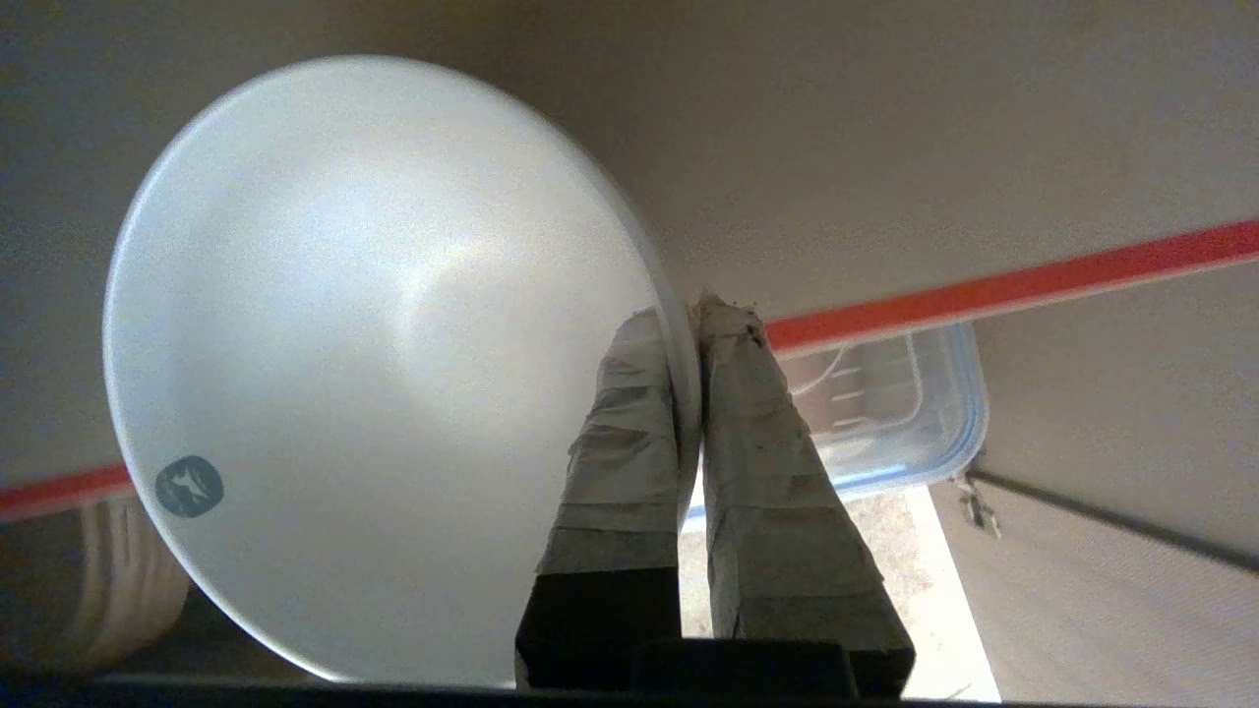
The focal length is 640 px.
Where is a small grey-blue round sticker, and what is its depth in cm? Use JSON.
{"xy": [190, 483], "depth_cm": 13.2}
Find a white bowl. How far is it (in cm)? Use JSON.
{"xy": [387, 268], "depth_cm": 15.7}
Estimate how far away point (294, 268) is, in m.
0.15
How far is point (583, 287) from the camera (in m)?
0.15
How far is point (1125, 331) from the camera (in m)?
0.26
